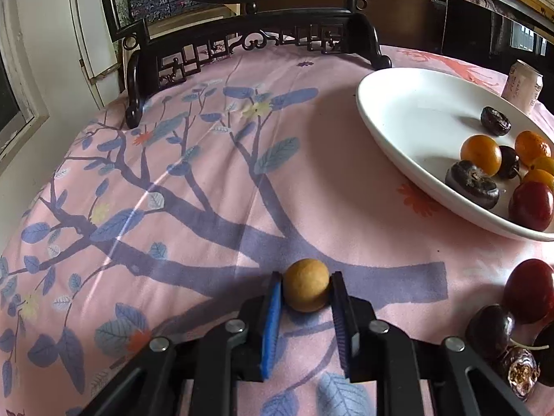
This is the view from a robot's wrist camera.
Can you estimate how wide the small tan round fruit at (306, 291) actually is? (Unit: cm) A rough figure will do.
2cm
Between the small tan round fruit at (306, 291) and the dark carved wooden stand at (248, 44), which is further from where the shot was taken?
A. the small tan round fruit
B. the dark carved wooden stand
B.
